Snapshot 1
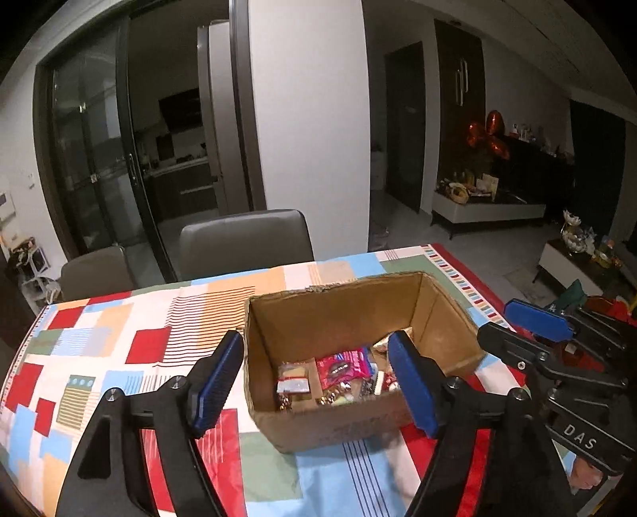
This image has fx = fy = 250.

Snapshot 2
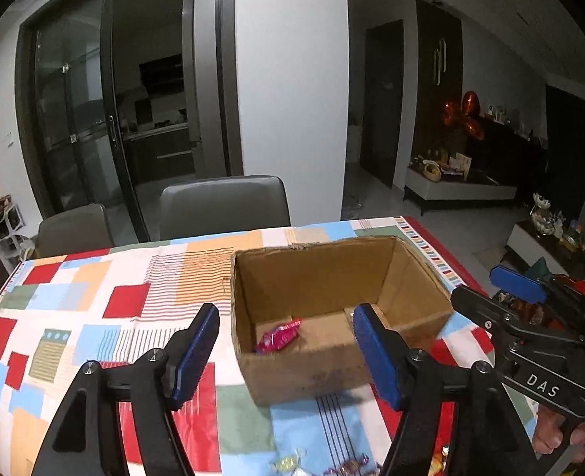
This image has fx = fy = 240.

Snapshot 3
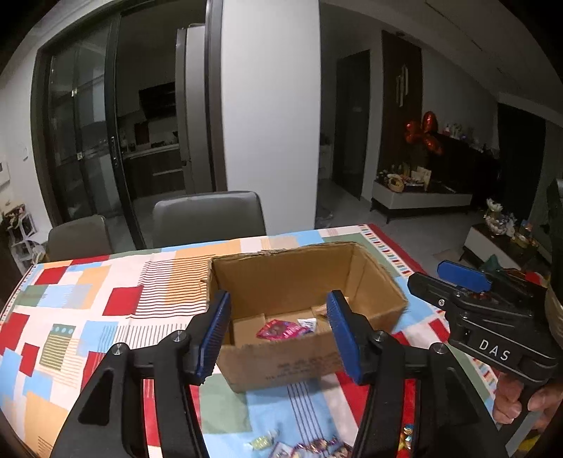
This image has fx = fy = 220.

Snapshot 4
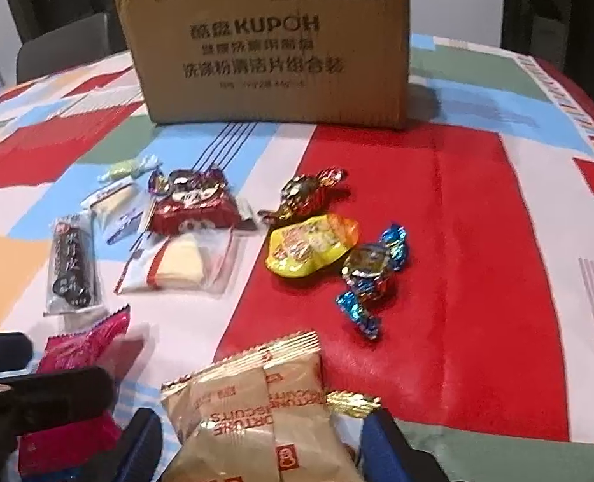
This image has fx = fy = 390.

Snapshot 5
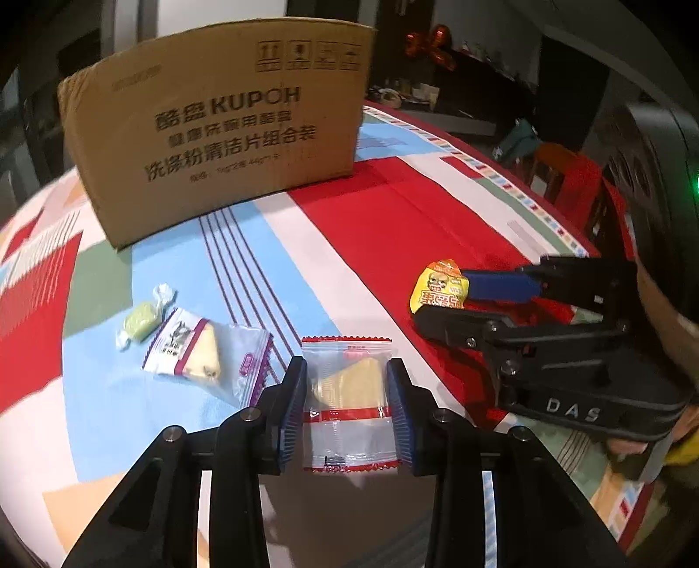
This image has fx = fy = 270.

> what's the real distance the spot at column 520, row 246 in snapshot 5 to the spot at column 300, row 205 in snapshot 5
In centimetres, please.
21.0
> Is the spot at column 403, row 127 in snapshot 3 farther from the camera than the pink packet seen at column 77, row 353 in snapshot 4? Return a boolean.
true
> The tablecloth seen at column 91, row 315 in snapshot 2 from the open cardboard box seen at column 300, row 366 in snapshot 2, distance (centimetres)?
46.2
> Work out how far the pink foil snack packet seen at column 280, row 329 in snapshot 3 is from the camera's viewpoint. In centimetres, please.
34.0
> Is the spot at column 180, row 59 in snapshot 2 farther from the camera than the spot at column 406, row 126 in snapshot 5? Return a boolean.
true
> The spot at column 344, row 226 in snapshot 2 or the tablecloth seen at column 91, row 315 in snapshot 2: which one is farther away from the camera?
spot at column 344, row 226 in snapshot 2
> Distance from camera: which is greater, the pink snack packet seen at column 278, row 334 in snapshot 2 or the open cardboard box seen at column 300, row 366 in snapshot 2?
pink snack packet
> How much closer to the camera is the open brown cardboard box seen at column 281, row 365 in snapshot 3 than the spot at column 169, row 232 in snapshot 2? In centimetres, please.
41.7
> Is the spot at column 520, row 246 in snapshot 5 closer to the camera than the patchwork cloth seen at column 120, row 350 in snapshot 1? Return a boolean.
true
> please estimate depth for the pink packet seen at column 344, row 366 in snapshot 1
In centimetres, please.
33.0
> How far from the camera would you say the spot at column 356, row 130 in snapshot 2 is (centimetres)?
320.3
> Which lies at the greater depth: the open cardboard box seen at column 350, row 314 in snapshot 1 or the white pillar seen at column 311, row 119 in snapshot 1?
white pillar
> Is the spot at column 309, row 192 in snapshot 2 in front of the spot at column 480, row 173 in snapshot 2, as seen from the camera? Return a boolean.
true
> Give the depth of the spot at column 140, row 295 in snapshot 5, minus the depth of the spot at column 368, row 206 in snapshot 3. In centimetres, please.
-247.4
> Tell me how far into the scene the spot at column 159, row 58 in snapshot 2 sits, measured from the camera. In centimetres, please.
221.1
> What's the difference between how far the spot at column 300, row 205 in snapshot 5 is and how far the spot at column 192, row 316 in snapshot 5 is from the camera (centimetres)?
7.9
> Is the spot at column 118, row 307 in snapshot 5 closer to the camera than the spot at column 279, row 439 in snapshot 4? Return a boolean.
false
